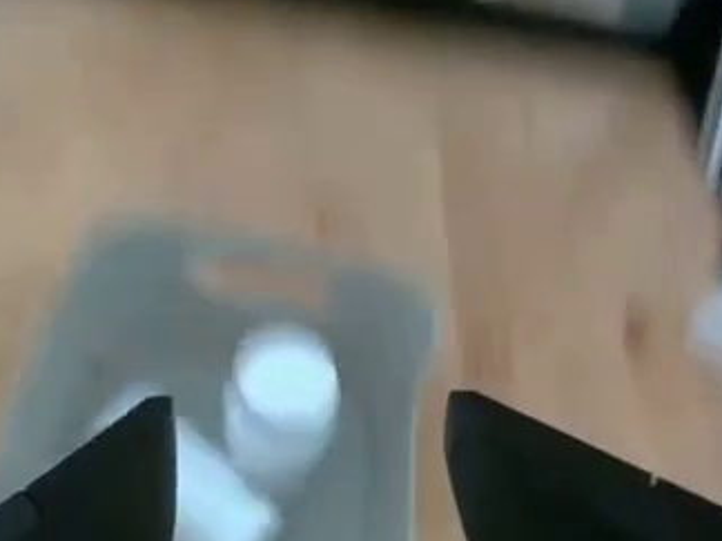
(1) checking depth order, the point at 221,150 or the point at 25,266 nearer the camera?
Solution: the point at 25,266
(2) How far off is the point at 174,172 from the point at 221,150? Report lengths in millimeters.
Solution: approx. 36 millimeters
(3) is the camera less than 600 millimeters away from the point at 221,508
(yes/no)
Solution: yes
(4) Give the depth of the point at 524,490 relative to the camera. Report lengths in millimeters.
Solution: approx. 85 millimeters
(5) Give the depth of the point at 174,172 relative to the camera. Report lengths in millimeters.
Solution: approx. 414 millimeters
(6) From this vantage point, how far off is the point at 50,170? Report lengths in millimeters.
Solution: approx. 390 millimeters
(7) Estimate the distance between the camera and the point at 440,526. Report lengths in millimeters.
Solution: approx. 314 millimeters
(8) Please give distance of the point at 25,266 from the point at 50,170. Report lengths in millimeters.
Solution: approx. 73 millimeters
